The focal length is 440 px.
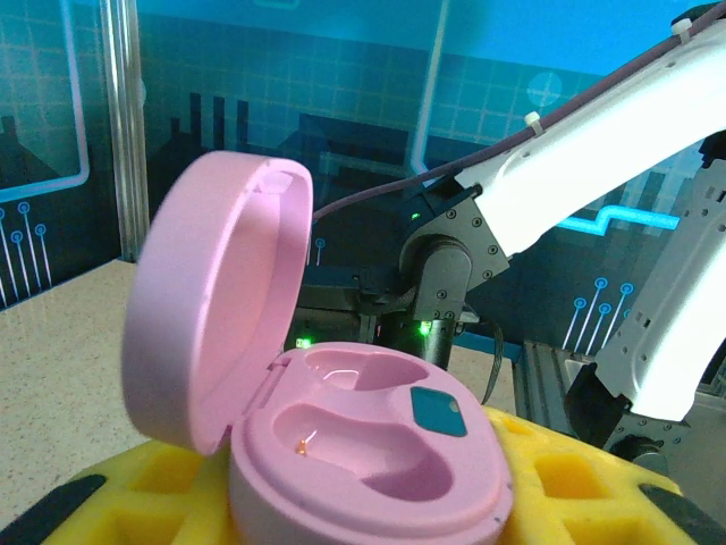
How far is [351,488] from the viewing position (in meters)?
0.05

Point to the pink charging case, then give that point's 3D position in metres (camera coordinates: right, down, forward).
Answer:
[363,454], at (0.000, 0.025, 0.061)

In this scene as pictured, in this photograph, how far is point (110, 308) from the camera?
646 mm

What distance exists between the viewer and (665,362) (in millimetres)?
330

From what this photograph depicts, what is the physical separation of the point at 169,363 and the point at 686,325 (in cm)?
37.6

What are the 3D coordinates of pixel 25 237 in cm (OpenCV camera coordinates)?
(-49.7, -5.0, 64.3)

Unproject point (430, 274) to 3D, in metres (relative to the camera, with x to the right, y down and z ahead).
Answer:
(0.041, 0.001, 0.270)

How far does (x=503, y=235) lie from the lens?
0.28 m

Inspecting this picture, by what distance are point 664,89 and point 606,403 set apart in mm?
245

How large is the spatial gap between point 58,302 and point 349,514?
747 mm

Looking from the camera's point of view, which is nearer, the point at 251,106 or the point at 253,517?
the point at 253,517

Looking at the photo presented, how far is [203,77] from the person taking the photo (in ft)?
2.31

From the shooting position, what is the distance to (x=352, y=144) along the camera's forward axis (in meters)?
0.68

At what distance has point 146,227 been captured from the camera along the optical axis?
0.83 m

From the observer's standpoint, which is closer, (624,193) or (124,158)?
(624,193)

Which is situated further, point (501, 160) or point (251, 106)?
point (251, 106)

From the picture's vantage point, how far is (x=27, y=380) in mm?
492

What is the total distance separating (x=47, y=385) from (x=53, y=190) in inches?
13.04
